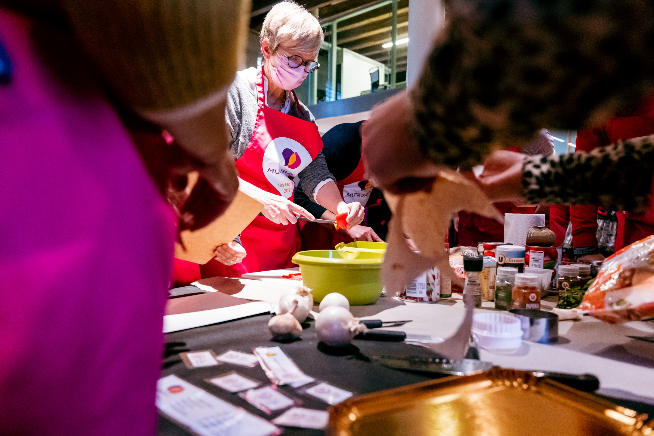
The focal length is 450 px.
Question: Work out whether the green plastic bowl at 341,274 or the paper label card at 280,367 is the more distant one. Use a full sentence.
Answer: As for the green plastic bowl at 341,274 and the paper label card at 280,367, the farther away is the green plastic bowl.

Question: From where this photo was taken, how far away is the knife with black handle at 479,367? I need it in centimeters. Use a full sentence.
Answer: The knife with black handle at 479,367 sits 64.9 cm from the camera.

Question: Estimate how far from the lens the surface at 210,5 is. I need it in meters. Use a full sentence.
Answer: The surface at 210,5 lies at roughly 0.372 m from the camera.

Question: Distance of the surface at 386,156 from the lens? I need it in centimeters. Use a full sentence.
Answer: In camera coordinates, the surface at 386,156 has a depth of 43.4 cm.

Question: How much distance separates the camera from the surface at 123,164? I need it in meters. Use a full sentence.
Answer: From the lens, the surface at 123,164 is about 0.388 m away.

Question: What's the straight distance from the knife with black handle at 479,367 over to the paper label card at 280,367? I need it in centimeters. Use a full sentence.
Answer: The actual distance between the knife with black handle at 479,367 and the paper label card at 280,367 is close to 28.8 cm.

